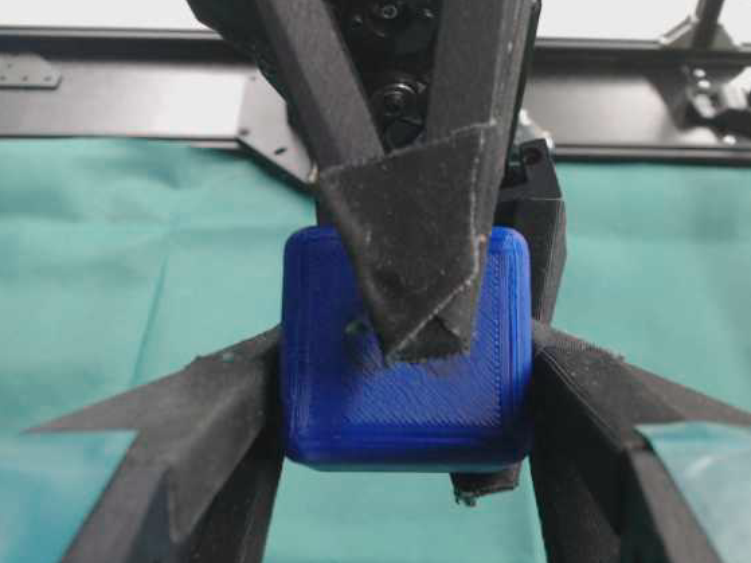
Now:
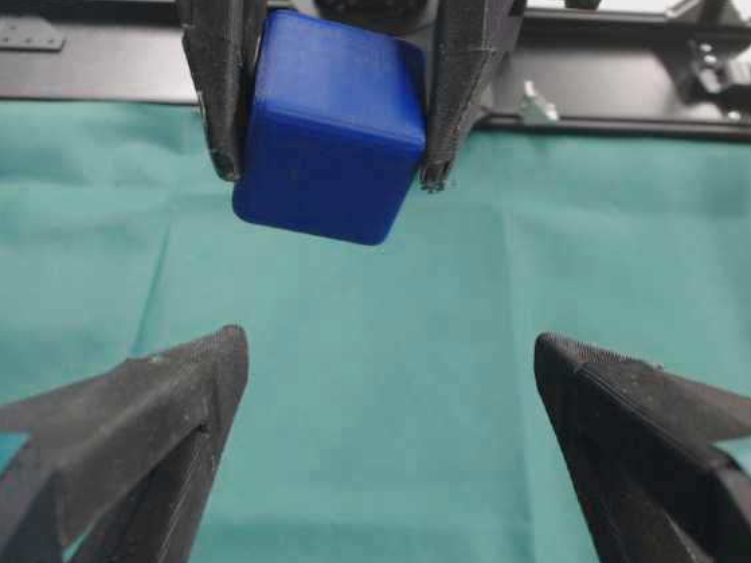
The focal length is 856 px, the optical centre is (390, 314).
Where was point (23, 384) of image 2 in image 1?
[19, 423]
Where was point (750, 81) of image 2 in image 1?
[744, 105]
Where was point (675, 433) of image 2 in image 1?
on the gripper
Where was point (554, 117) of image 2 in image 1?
[550, 145]
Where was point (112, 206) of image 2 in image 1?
[108, 241]
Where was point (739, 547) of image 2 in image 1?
on the gripper
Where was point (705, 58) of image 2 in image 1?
[699, 83]
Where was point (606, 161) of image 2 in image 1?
[603, 188]
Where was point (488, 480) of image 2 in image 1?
[490, 512]
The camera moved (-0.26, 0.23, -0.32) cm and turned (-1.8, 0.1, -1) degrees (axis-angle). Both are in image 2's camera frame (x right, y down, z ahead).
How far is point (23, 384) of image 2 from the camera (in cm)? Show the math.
Match in image 1: (19, 423)
Lens distortion: small
With the camera's turn undone = (19, 423) rotated by (1.8, -0.1, 1) degrees = (17, 389)
Disparity in x = 17 - 23 = -6 px, too small to triangulate
Depth by eye ≈ 50.6 cm
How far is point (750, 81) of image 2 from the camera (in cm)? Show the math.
Match in image 1: (744, 105)
Lens distortion: small
With the camera's turn undone = (744, 105) rotated by (1.8, -0.1, 1) degrees = (749, 83)
Disparity in y = 83 - 81 = 2 px, too small to triangulate
Depth by eye ≈ 74.0 cm
